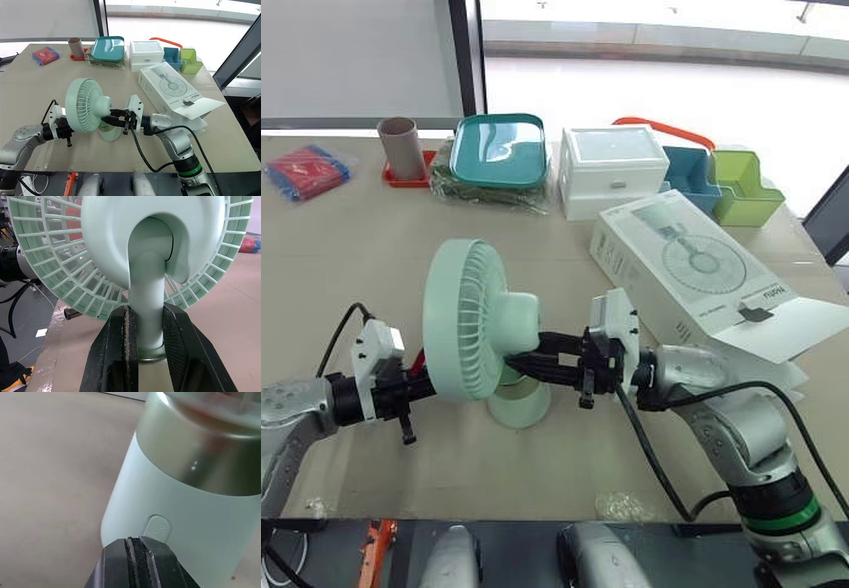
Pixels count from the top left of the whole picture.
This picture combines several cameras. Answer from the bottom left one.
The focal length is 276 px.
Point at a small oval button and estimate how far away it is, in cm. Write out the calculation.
Location: (158, 527)
Edges: (146, 523), (170, 532)
Span in the image = √((170 - 146)² + (532 - 523)²) = 26 px
True span ≈ 1.0 cm
Depth = focal length · true span / span in the image = 276 · 1.0 / 26 = 10.6 cm
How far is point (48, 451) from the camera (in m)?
0.20
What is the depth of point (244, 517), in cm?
11.1
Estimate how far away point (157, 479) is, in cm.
10.5
